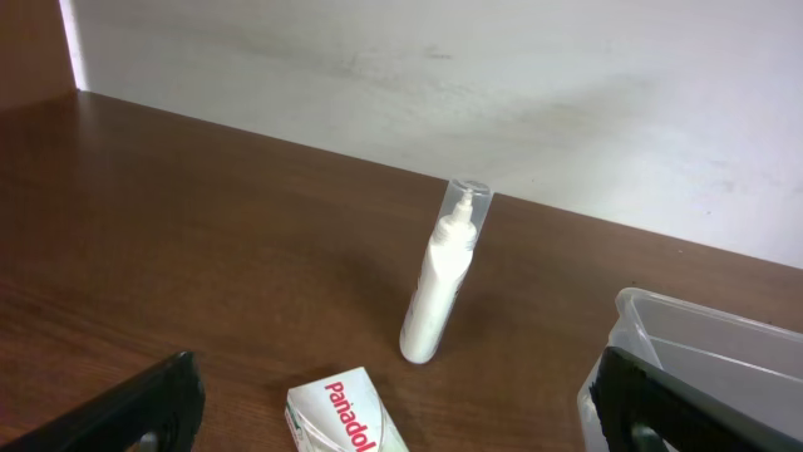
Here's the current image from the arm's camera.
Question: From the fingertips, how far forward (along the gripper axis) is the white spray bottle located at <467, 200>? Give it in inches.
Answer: 6.6 inches.

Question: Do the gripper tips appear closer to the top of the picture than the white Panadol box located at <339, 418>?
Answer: Yes.

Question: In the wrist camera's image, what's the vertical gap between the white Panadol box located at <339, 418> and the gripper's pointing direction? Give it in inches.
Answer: 4.9 inches down.

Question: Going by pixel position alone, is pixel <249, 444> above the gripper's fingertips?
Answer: No.

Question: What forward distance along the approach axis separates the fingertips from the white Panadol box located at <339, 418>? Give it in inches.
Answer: 3.4 inches.

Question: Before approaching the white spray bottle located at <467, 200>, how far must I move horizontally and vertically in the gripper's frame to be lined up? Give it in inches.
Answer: 1.6 inches right, 1.0 inches down.

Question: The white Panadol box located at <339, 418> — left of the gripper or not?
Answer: Yes.

